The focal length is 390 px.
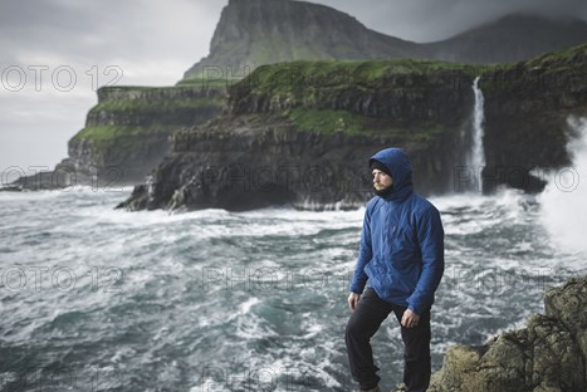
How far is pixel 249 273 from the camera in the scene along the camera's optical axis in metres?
21.6

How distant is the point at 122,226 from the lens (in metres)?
38.7

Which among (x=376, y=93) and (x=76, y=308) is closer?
(x=76, y=308)

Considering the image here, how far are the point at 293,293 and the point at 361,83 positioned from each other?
3846cm

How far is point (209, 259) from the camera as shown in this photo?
24.9m

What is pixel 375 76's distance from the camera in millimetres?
49665

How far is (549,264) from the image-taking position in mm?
18108

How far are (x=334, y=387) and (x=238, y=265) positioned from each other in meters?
13.7

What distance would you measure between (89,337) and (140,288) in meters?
4.97

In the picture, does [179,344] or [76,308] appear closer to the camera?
[179,344]

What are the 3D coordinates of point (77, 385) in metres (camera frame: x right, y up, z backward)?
(-6.34, -5.60, -11.86)

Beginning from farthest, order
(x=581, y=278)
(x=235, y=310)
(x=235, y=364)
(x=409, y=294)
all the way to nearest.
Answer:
1. (x=235, y=310)
2. (x=235, y=364)
3. (x=581, y=278)
4. (x=409, y=294)

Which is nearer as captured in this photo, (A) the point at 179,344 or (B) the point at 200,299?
(A) the point at 179,344

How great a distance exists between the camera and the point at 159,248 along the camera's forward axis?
92.4 ft

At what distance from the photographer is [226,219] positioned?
39082mm

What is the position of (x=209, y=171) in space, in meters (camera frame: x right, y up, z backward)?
(-9.81, 2.84, -47.32)

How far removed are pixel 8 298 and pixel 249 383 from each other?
1454cm

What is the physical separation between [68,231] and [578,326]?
134 feet

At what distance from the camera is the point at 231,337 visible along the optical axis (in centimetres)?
1410

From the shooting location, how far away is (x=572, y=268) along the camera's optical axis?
668 inches

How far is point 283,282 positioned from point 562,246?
15.6 meters

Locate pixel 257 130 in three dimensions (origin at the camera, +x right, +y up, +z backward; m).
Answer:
(-4.37, 8.10, -49.24)

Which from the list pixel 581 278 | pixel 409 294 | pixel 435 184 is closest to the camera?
pixel 409 294
